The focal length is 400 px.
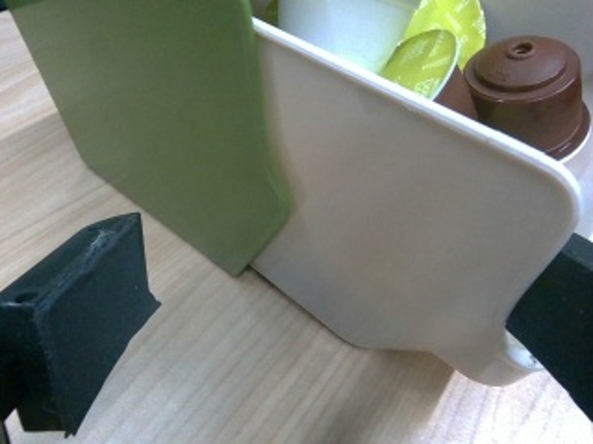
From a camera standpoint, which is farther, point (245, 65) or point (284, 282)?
point (284, 282)

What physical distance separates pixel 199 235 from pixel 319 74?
0.368ft

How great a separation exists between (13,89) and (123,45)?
0.214m

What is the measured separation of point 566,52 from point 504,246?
0.101m

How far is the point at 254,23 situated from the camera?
87mm

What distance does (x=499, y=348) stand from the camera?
94 millimetres

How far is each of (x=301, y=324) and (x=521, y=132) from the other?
10.9cm

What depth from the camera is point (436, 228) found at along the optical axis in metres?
0.083

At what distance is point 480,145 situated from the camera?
6.6 centimetres

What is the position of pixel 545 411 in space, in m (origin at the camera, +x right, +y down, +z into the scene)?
(0.091, 0.069, 0.148)

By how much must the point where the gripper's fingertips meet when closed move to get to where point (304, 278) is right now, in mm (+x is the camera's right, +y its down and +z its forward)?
(-3, 13, 32)

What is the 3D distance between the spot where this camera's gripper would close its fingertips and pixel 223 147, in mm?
41

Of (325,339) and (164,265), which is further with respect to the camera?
(164,265)

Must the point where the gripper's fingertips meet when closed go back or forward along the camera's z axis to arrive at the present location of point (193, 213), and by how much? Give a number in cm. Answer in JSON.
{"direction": "forward", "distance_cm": 4.9}

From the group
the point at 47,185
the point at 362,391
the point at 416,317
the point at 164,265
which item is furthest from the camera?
the point at 47,185

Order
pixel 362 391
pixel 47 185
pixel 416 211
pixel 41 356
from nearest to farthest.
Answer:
pixel 41 356
pixel 416 211
pixel 362 391
pixel 47 185

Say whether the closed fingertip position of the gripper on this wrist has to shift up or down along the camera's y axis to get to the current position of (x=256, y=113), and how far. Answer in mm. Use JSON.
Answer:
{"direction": "up", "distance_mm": 34}

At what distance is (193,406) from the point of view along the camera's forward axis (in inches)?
5.70

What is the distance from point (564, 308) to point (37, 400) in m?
0.092

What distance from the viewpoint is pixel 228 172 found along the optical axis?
0.408 ft

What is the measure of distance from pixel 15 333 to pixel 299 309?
121 millimetres

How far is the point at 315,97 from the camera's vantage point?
0.082 metres

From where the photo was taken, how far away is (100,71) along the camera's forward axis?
0.459 feet

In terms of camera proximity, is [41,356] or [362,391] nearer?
[41,356]

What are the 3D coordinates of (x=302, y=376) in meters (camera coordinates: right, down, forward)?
(0.002, 0.059, 0.154)

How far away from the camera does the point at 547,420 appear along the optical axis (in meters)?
0.146

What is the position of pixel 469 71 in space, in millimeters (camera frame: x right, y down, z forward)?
(65, -56, 152)
